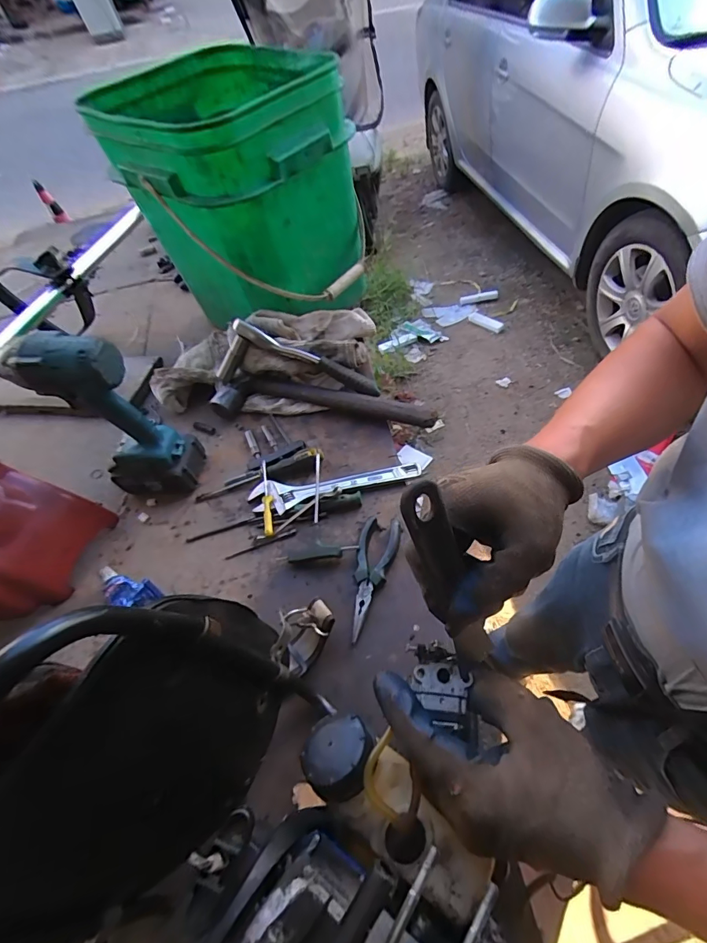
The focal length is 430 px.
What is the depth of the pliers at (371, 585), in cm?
53.2
